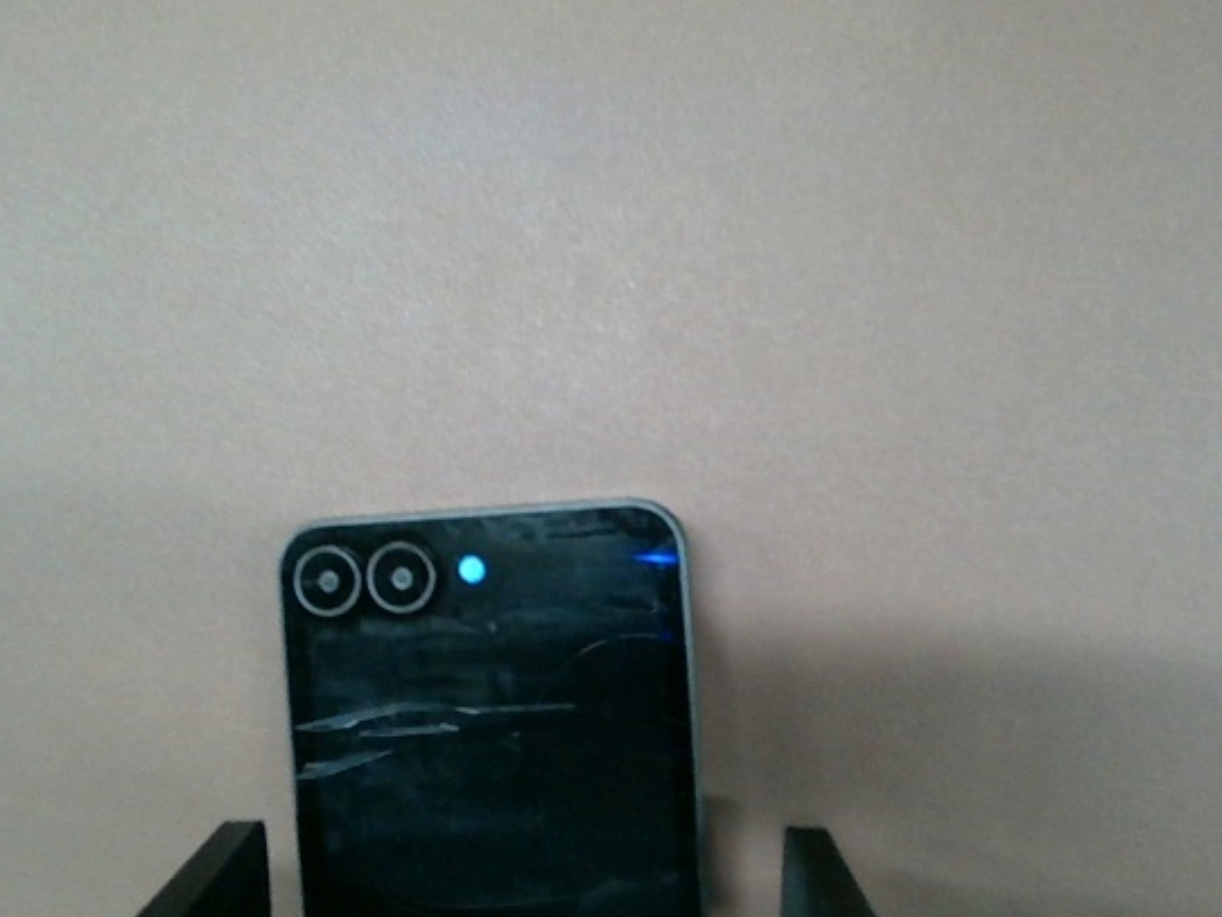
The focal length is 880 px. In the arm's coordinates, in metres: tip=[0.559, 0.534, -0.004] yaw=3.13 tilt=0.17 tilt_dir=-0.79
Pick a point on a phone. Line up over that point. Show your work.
Phone: at (491, 755)
Spot straight below the gripper: (533, 848)
Gap right in the image ≈ -0.005 m
Gap up in the image ≈ 0.020 m
Image right, in the arm's axes = (cos(yaw), sin(yaw)) = (cos(3.13), sin(3.13)) = (-1.000, 0.012)
Image up, in the arm's axes = (-sin(yaw), cos(yaw)) = (-0.012, -1.000)
Move = gap right · image right + gap up · image up = -0.005 · (-1.000, 0.012) + 0.020 · (-0.012, -1.000) = (0.005, -0.020) m
Goal = tip + move = (0.559, 0.534) + (0.005, -0.020) = (0.564, 0.514) m
Length of the move = √(0.005² + (-0.020)²) = 0.021 m
Already lined up (within 0.02 m)? 0.021 ≥ 0.02, so no
